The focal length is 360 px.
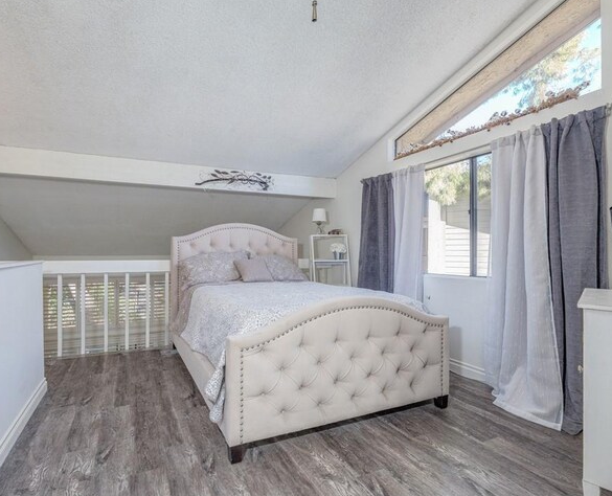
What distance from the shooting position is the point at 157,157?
12.4 feet

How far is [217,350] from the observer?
2.03m

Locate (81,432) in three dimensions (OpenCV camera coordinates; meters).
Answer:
(-1.26, 1.03, 1.99)

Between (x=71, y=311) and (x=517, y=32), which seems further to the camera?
(x=71, y=311)

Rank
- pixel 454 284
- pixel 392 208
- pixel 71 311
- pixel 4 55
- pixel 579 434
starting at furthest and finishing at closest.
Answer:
pixel 71 311 > pixel 392 208 > pixel 454 284 > pixel 4 55 > pixel 579 434

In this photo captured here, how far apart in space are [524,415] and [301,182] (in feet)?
11.1

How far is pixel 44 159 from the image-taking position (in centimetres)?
339

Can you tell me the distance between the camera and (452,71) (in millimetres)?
3058

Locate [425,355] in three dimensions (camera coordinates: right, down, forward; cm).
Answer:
(75, 68, 224)

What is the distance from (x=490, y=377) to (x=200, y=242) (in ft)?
10.1

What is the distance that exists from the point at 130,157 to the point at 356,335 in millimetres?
3022

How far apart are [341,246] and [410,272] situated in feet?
3.84

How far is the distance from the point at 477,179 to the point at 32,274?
3.39 metres

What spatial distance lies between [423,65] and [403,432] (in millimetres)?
2719

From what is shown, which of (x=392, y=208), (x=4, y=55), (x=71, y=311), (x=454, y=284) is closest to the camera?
(x=4, y=55)

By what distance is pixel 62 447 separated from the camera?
1826mm

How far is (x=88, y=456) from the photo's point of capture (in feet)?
5.71

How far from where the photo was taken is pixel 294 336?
185cm

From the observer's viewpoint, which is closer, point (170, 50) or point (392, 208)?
point (170, 50)

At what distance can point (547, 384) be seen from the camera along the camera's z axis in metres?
2.18

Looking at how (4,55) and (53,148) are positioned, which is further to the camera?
(53,148)

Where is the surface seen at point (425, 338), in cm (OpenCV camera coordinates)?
(76, 57, 225)

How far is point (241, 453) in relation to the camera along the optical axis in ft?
5.63
